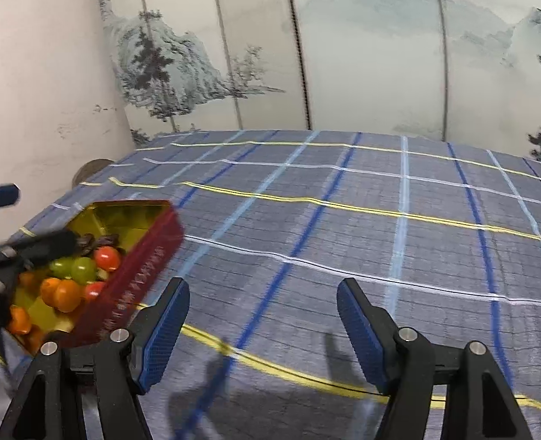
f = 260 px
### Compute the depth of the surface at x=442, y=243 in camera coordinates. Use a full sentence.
The scene depth at the surface at x=442, y=243 is 241 millimetres.

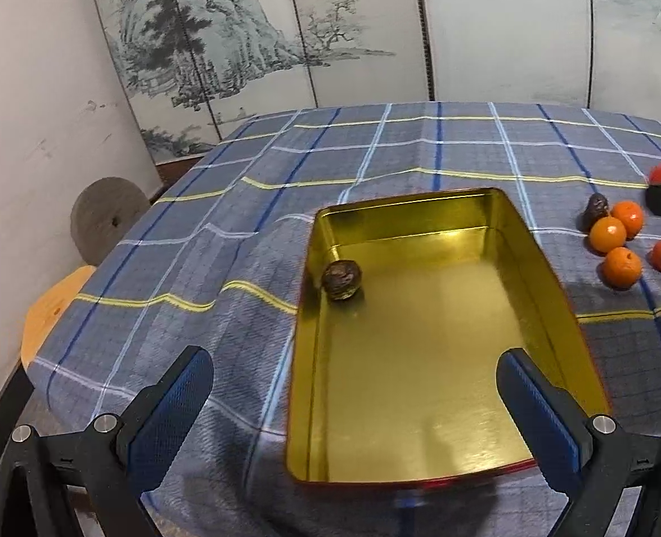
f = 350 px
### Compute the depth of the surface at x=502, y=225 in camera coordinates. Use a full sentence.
The scene depth at the surface at x=502, y=225 is 292 millimetres.

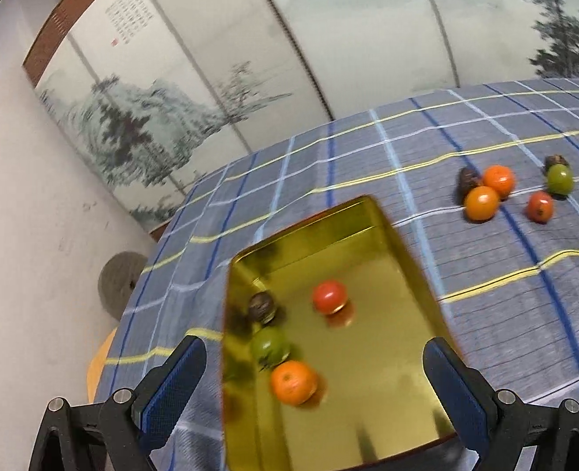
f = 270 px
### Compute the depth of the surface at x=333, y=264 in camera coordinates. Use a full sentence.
The scene depth at the surface at x=333, y=264 is 294 millimetres.

